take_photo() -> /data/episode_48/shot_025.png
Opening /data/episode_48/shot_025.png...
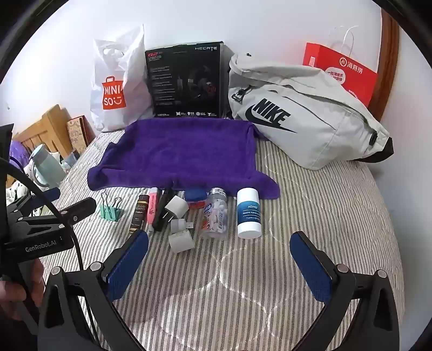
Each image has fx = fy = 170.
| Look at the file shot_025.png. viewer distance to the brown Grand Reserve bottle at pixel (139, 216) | 25.8 centimetres |
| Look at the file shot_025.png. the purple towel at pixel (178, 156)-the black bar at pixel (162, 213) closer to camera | the black bar |
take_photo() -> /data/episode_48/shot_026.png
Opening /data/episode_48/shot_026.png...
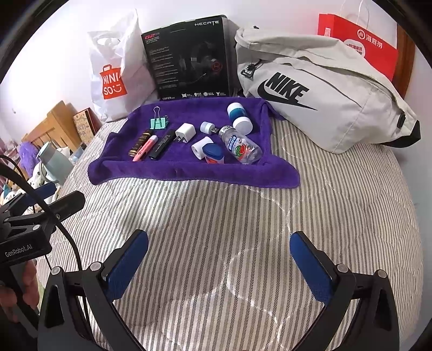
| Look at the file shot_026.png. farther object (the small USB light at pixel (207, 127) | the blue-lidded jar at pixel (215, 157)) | the small USB light |
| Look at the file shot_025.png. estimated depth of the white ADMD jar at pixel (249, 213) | 23.6 centimetres |
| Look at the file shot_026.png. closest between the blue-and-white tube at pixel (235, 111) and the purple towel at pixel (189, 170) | the purple towel |
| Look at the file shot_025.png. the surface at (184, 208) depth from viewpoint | 26.0 centimetres |
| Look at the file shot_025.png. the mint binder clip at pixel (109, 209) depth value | 25.6 centimetres |
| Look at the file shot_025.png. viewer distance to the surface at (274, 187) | 28.7 centimetres |
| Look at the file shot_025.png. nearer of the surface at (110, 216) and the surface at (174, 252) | the surface at (174, 252) |
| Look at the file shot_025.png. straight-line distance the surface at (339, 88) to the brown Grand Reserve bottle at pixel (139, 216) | 45.5 centimetres |
